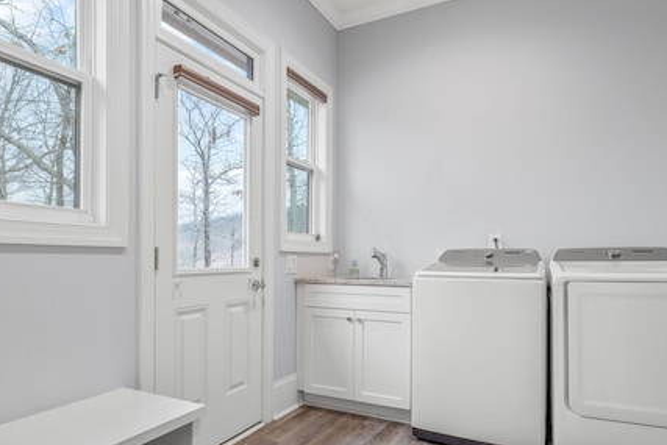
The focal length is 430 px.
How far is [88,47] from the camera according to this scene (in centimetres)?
172

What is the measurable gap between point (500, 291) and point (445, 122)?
1.39 meters

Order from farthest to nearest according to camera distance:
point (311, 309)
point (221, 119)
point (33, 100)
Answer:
1. point (311, 309)
2. point (221, 119)
3. point (33, 100)

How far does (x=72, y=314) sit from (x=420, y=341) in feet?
5.34

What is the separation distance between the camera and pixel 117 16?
1.75 meters

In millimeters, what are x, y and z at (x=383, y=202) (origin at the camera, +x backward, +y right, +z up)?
(-3204, 372, 140)

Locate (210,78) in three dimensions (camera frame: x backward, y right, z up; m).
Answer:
(-2.20, -0.61, 0.70)

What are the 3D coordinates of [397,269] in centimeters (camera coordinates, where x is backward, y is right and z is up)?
(-312, 47, -35)

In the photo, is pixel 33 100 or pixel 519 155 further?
pixel 519 155

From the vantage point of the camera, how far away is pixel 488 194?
9.42 ft

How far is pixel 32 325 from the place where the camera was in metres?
1.40

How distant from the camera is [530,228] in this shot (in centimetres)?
274

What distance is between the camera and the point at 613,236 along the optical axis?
2.53m

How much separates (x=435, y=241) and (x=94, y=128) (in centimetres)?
214

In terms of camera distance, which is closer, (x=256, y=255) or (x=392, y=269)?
(x=256, y=255)

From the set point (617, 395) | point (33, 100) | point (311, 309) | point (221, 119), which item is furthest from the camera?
point (311, 309)

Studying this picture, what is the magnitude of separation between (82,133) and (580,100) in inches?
106

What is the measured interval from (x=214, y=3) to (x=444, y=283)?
6.01ft

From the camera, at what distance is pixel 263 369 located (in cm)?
248

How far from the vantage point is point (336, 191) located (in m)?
3.38

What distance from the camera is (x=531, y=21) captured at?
2.85 meters

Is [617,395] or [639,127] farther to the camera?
[639,127]

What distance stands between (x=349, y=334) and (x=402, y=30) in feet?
7.28
